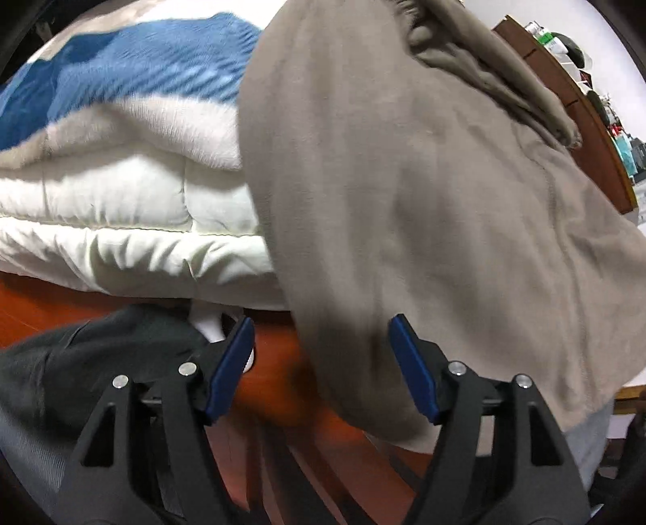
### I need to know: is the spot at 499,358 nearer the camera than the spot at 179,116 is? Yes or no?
No.

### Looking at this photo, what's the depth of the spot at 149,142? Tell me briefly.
Around 3.8 inches.

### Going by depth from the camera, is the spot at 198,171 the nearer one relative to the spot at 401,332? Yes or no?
No.

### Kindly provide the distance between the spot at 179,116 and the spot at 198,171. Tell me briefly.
Close to 1.4 inches.

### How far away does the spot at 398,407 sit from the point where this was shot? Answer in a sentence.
The spot at 398,407 sits about 4.2 inches away.

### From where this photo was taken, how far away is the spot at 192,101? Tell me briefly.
3.4 inches or so.

